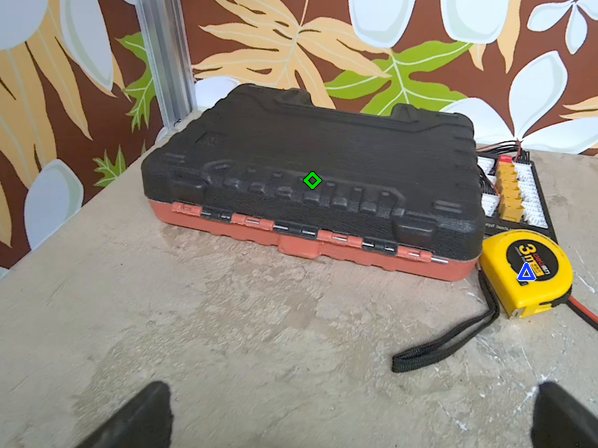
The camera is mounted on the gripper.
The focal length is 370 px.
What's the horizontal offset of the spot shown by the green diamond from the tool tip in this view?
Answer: left: 2.6 cm
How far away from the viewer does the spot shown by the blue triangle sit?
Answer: about 26.0 cm
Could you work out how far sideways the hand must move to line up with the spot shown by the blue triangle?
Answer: right: 12.6 cm
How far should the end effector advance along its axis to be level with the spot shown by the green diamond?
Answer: about 18.8 cm
